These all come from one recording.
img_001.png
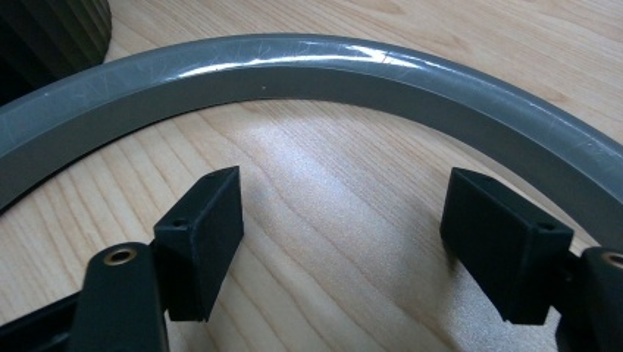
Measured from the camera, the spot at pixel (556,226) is 6.2 cm away.
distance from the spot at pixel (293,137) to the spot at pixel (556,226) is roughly 8.7 cm
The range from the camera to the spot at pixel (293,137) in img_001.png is 12.5 cm.
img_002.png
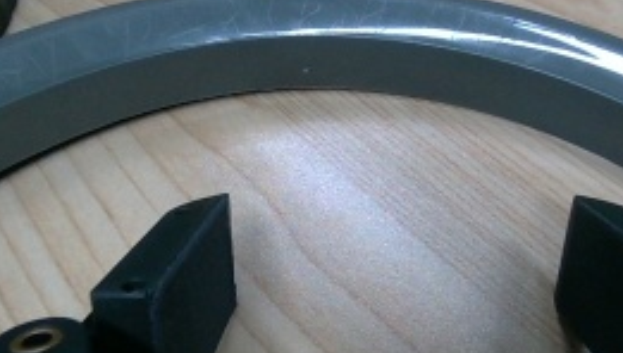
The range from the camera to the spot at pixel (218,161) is 12.5 cm.
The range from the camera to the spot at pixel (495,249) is 10.8 cm.
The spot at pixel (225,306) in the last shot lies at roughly 9.3 cm from the camera.
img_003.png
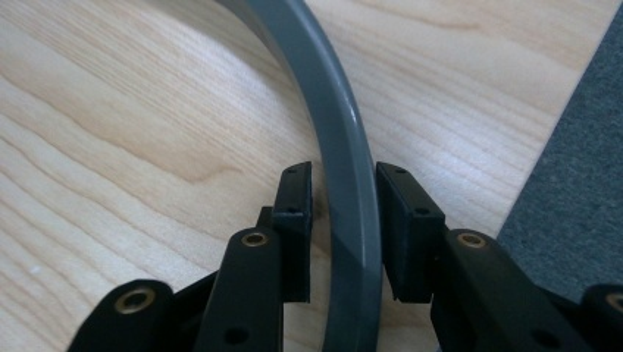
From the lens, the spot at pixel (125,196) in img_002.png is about 12.2 cm away.
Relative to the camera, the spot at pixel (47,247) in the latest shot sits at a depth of 11.4 cm.
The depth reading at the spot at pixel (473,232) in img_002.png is 11.1 cm.
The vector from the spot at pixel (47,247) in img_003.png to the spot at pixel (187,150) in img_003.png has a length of 6.1 cm.
